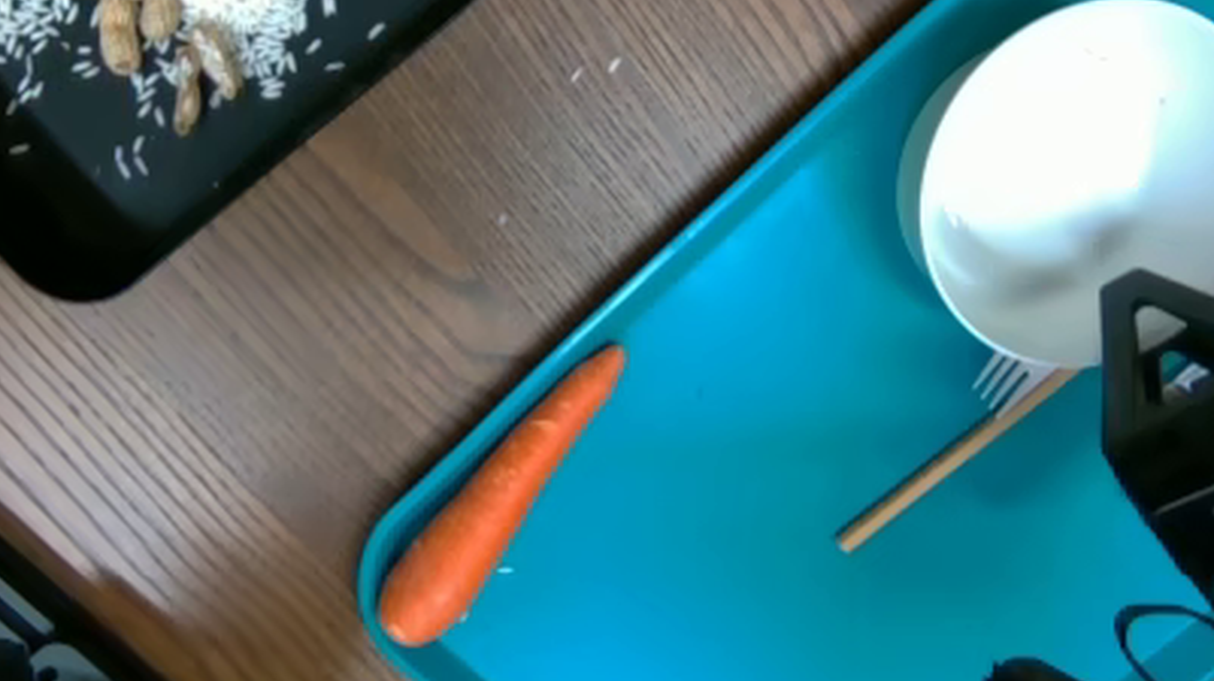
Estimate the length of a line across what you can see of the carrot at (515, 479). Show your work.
Actual size ≈ 13.6 cm
Endpoints: (392, 638), (619, 346)
Apparent size = √((619 - 392)² + (638 - 346)²) = 370 px
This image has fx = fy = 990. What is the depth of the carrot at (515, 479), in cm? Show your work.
Depth = focal length × actual size / apparent size = 990 × 13.6 / 370 = 36.4 cm
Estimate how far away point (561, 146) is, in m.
0.348
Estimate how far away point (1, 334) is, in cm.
35.1
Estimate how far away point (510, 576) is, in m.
0.389
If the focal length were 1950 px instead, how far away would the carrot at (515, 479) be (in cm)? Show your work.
Depth = focal length × actual size / apparent size = 1950 × 13.6 / 370 = 71.7 cm
